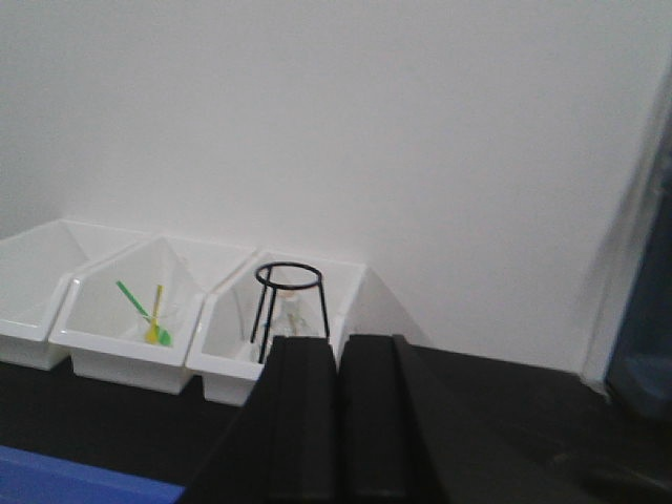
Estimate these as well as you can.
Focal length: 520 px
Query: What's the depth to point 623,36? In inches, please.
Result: 23.4 in.
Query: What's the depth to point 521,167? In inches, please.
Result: 25.7 in.
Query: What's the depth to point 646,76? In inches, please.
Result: 23.7 in.
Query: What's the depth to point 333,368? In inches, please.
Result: 4.0 in.
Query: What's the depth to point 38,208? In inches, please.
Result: 31.5 in.
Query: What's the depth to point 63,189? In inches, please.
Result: 30.8 in.
